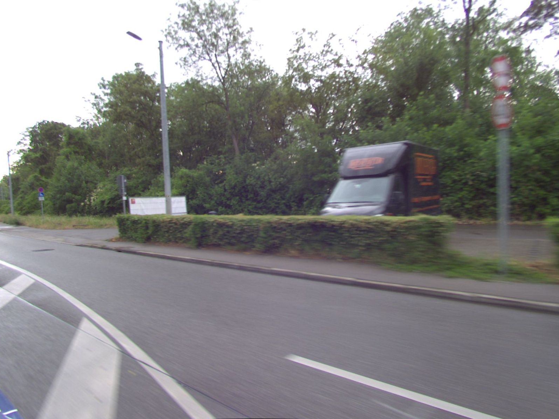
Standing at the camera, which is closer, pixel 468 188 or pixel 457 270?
pixel 457 270

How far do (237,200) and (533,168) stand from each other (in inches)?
697

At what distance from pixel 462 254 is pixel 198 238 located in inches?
311

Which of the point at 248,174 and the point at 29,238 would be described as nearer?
the point at 29,238

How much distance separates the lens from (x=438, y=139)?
61.8 ft

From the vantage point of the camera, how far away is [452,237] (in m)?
7.32

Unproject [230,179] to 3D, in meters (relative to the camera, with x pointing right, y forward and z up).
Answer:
(-3.70, 25.99, 2.14)

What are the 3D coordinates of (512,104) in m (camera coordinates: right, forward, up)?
(3.97, 6.22, 1.74)

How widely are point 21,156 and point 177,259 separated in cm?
7463

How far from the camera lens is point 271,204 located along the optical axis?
25.8m

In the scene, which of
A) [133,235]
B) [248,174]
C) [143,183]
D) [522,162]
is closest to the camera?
[133,235]

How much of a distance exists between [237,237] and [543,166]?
14160 millimetres

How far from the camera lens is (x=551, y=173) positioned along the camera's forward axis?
16.1 m

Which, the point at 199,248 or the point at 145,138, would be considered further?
the point at 145,138

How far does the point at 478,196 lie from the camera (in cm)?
1797

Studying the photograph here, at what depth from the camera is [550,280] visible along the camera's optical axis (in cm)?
587

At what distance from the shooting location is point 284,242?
31.6ft

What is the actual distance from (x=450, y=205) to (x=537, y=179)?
12.3 feet

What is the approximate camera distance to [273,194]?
26.0m

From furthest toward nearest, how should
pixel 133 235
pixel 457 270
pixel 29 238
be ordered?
pixel 29 238 → pixel 133 235 → pixel 457 270

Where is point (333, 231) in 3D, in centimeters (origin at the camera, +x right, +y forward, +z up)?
(134, 886, -54)

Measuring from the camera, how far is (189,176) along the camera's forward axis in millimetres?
27395

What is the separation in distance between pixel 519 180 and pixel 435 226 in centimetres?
1224
